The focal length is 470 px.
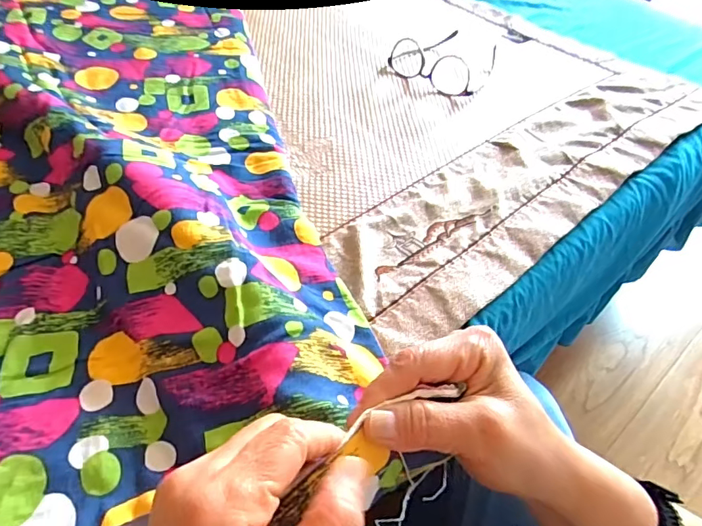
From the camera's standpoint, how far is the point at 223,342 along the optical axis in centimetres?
29.5

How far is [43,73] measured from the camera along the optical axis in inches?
20.40

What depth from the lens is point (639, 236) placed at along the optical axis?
542 millimetres

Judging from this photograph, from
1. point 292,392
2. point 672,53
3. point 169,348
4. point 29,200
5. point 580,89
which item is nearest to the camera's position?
point 292,392

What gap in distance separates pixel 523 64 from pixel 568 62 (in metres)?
0.083

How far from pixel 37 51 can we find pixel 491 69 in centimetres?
59.0

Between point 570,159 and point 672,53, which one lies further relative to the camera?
point 672,53

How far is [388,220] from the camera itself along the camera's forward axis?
1.462ft

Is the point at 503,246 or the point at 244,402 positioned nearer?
the point at 244,402

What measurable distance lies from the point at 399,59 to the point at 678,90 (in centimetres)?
39.8

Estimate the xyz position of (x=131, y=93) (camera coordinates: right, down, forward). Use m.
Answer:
(-0.247, -0.191, 0.532)

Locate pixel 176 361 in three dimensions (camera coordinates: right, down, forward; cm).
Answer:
(-11.0, 6.2, 29.8)

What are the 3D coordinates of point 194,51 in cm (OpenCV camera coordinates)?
(-20.1, -27.1, 60.6)

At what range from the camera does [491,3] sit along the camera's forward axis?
34.93 inches

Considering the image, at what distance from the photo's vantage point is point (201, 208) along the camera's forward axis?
36.0 centimetres

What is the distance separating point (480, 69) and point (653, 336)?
2.622 ft

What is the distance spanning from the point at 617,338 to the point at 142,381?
3.602 feet

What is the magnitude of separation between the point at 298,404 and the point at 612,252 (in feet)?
1.339

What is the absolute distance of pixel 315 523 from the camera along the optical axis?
0.574 feet

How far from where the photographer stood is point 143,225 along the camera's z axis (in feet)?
1.153

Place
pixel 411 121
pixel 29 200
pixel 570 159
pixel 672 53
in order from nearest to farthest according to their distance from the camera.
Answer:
pixel 29 200 → pixel 570 159 → pixel 411 121 → pixel 672 53

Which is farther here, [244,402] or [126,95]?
[126,95]

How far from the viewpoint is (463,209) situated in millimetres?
467
